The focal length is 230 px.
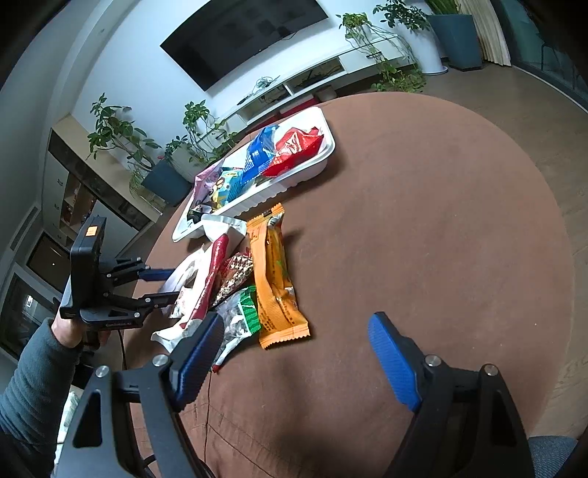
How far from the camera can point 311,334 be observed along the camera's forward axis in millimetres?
145

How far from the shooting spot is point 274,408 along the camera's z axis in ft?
0.409

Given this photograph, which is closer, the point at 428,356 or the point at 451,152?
the point at 428,356

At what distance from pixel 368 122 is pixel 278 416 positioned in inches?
13.18

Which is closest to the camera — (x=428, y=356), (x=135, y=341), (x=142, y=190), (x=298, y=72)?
(x=428, y=356)

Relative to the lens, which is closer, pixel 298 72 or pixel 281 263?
pixel 281 263

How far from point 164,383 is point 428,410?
0.088 m

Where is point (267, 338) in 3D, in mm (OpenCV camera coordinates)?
(-19, 60, 154)

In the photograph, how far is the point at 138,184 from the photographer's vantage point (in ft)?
7.063

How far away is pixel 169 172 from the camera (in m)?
1.983

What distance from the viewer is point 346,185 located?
0.208 m

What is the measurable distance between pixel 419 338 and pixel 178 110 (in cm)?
245.6

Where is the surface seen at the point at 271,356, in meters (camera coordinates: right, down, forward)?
(-0.017, 0.073, 0.150)

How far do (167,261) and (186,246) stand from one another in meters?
0.063

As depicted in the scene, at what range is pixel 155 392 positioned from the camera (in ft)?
0.175

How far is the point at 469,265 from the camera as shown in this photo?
0.351 ft

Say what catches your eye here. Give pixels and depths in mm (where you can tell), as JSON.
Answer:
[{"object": "wall TV", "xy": [242, 33]}, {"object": "orange packet", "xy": [276, 279], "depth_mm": 162}, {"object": "table stand potted plants", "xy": [121, 135], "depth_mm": 1654}, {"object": "white TV bench", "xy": [312, 81], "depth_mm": 1463}]

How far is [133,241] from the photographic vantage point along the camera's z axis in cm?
289.8
